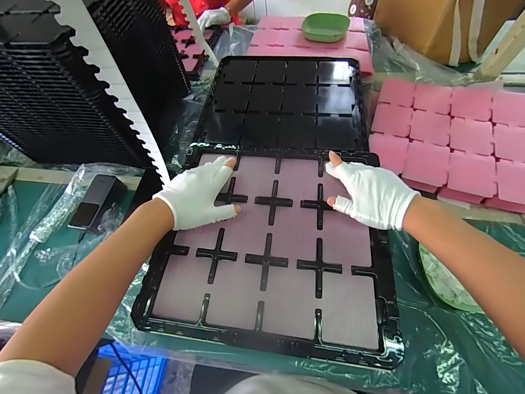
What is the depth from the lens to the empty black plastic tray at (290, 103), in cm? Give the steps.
Opposite edges: (195, 131), (366, 134)
Real size across the view ≈ 41.9 cm
Size in the image = √((366 - 195)² + (134 - 131)²) = 171 px
Focal length ≈ 230 px
Distance from the camera = focal length × real size / size in the image = 230 × 41.9 / 171 = 56.4 cm
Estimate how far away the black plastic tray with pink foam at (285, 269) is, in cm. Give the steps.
Opposite edges: (132, 310), (398, 310)
Real size across the view ≈ 44.3 cm
Size in the image = 398 - 132 = 266 px
Distance from the camera = focal length × real size / size in the image = 230 × 44.3 / 266 = 38.3 cm
